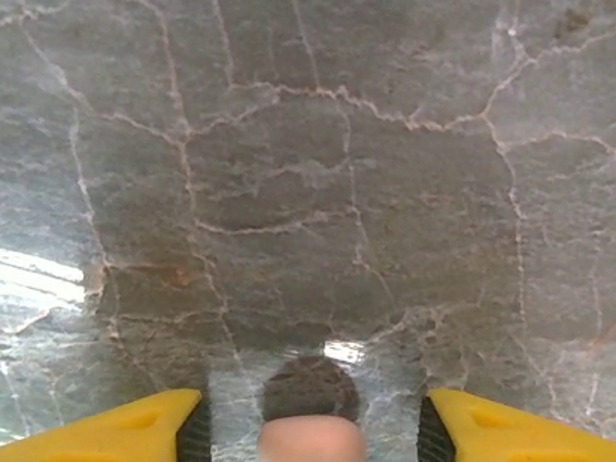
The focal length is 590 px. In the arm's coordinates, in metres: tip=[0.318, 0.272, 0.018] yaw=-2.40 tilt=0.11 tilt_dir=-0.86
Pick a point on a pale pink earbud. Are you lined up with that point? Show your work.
Pale pink earbud: at (315, 453)
Going straight down, the gripper lands at: (315, 415)
Gap right in the image ≈ -0.001 m
Gap up in the image ≈ -0.002 m
Image right, in the arm's axes = (cos(yaw), sin(yaw)) = (cos(-2.40), sin(-2.40)) = (-0.737, -0.675)
Image up, in the arm's axes = (-sin(yaw), cos(yaw)) = (0.675, -0.737)
Move = gap right × image right + gap up × image up = -0.001 × (-0.737, -0.675) + (-0.002) × (0.675, -0.737) = (-0.001, 0.002) m
Target = tip + move = (0.318, 0.272) + (-0.001, 0.002) = (0.317, 0.274) m
Distance to move = √((-0.001)² + 0.002²) = 0.002 m
Lined up (within 0.02 m)? 0.002 < 0.02, so yes
